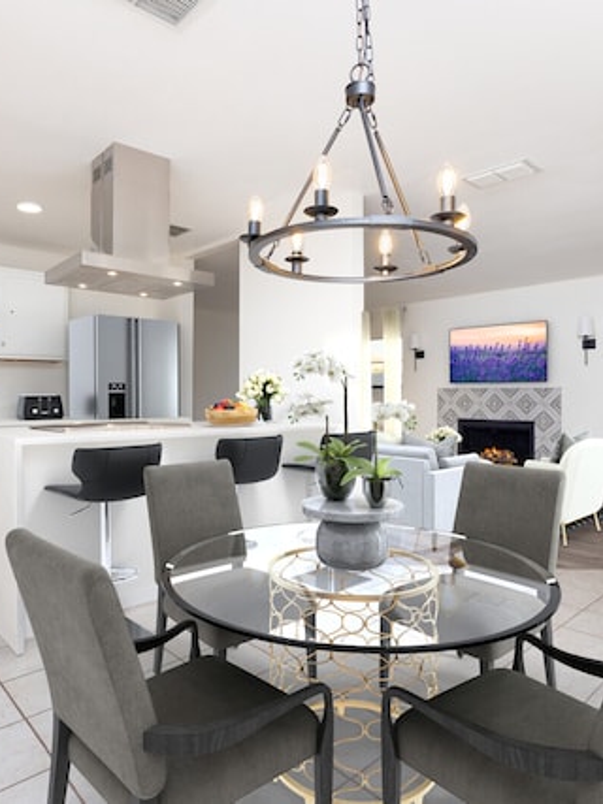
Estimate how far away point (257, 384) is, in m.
3.775
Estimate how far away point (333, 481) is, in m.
1.734
